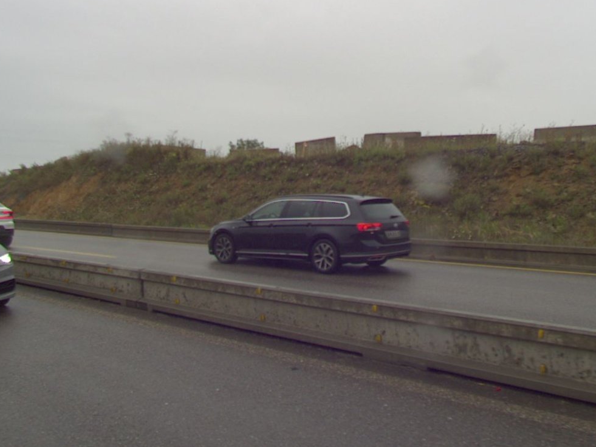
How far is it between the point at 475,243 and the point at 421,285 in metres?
1.49

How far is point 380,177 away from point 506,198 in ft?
17.7

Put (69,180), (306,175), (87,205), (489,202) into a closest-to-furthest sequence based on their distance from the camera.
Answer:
1. (489,202)
2. (306,175)
3. (87,205)
4. (69,180)

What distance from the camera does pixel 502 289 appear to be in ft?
30.8

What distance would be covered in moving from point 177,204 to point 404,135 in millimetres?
12003

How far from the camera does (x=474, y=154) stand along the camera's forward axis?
2169 cm

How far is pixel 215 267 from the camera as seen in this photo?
1266 centimetres

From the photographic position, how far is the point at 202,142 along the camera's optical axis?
3861 centimetres

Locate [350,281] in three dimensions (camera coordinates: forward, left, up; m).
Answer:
(10.20, -0.88, -0.94)

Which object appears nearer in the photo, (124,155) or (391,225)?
(391,225)

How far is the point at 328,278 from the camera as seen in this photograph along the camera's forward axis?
10.7 metres

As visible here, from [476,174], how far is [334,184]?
5.91 meters

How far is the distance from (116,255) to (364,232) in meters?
7.56

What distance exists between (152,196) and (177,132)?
19.3 feet

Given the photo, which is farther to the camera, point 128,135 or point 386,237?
point 128,135

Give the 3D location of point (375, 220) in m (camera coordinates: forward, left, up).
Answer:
(10.50, -1.34, 0.06)

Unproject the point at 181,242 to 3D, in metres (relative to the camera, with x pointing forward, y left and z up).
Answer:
(19.38, 3.69, -0.56)

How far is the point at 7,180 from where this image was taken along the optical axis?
54015 millimetres

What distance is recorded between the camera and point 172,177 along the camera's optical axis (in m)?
31.7

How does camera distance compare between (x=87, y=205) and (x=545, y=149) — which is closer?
(x=545, y=149)

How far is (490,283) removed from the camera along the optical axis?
987cm

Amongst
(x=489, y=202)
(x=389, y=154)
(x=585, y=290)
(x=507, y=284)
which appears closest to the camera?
(x=585, y=290)

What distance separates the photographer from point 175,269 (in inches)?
482
